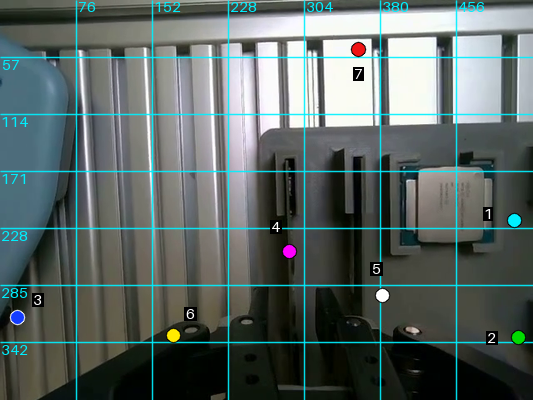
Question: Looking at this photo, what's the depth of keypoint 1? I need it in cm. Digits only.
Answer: 19.7

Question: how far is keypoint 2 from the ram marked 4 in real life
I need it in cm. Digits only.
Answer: 15.6

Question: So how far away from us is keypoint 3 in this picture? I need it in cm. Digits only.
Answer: 20.8

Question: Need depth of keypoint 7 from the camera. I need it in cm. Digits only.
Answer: 20.1

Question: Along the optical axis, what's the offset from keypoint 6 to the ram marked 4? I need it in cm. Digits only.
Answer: 7.9

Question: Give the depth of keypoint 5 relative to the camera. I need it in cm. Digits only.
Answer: 20.0

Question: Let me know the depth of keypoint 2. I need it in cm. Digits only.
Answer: 20.0

